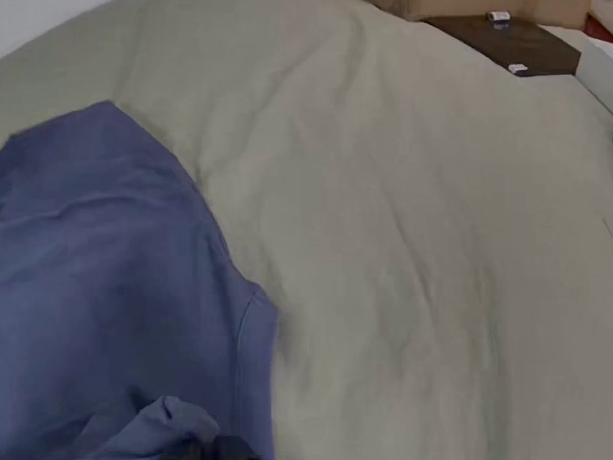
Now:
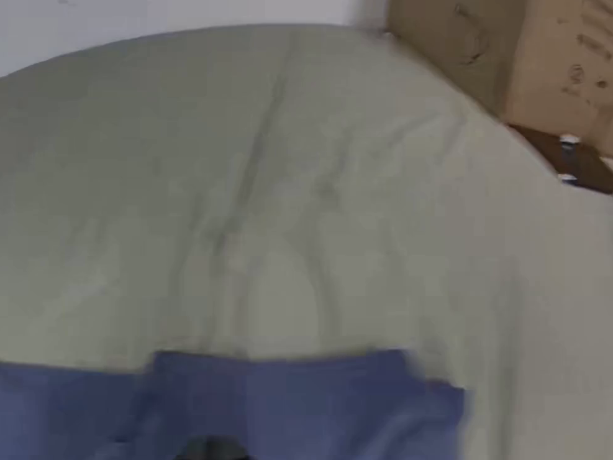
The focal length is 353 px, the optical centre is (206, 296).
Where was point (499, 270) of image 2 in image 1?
[465, 263]
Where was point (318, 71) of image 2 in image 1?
[168, 34]
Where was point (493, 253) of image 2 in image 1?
[450, 235]
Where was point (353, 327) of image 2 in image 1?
out of view
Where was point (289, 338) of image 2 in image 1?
out of view
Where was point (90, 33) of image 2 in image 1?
out of view
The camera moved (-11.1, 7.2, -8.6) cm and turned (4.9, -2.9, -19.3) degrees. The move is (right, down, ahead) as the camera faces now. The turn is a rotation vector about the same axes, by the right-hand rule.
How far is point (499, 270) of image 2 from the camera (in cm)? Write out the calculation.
In image 1: (465, 263)
Lens distortion: too large to triangulate
Depth ~ 25.0 cm
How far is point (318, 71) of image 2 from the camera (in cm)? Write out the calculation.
In image 1: (168, 34)
Lens distortion: too large to triangulate
Depth ~ 52.2 cm
